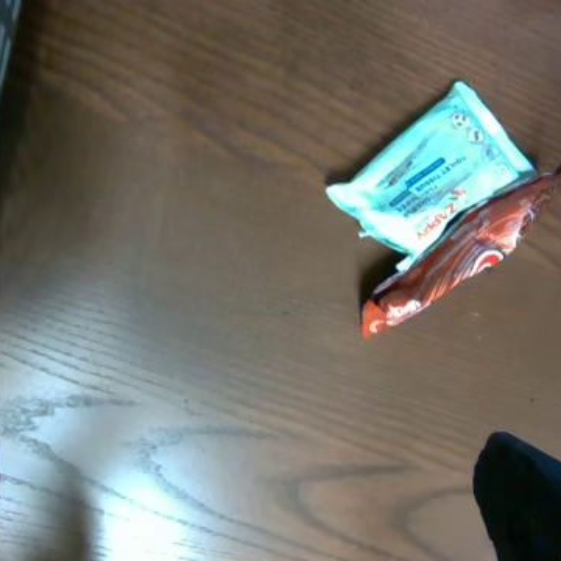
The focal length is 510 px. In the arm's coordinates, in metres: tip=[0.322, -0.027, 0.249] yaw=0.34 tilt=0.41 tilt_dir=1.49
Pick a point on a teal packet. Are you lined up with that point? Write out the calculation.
Teal packet: at (452, 162)
Where the gripper would land: (164, 298)
Error right in the image ≈ 0.190 m
Error up in the image ≈ 0.095 m
Image right, in the arm's axes = (cos(yaw), sin(yaw)) = (cos(0.34), sin(0.34)) = (0.943, 0.333)
Image up, in the arm's axes = (-sin(yaw), cos(yaw)) = (-0.333, 0.943)
Move = error right × image right + error up × image up = 0.190 × (0.943, 0.333) + 0.095 × (-0.333, 0.943) = (0.148, 0.153) m
Target = tip + move = (0.322, -0.027) + (0.148, 0.153) = (0.470, 0.126) m
Length of the move = √(0.148² + 0.153²) = 0.213 m
Lined up (within 0.02 m)? 0.213 ≥ 0.02, so no
